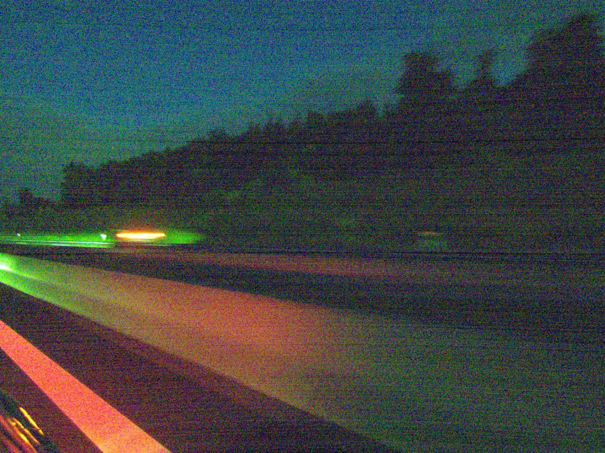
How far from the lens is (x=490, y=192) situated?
27052mm

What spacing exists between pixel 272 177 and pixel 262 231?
36743mm

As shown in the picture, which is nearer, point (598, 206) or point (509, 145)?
point (598, 206)

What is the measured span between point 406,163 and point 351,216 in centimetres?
2906

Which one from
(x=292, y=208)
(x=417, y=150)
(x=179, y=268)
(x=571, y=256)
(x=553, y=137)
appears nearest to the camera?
(x=179, y=268)

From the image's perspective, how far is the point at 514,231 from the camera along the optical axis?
72.0 ft

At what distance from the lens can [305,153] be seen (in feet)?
215

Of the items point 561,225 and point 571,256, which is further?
point 561,225

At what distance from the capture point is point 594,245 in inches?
718

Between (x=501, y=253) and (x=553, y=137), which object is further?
(x=553, y=137)

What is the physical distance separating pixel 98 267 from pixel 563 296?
878 centimetres

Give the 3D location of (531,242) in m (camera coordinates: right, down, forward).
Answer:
(12.57, 0.89, 20.23)

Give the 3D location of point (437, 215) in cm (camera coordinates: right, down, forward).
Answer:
(992, -77, 2737)

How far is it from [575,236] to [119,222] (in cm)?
6745

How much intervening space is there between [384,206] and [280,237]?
9842mm

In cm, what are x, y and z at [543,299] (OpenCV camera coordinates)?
(227, 67, 346)

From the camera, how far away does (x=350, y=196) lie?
3720cm

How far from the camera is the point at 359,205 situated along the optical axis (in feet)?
113

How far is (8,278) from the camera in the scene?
11.3 metres

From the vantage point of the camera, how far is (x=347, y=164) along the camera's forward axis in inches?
2669

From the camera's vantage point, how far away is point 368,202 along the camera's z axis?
34.2 meters

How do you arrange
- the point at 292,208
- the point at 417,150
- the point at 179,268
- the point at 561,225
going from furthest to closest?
the point at 417,150
the point at 292,208
the point at 561,225
the point at 179,268

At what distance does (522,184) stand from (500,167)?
3.73m
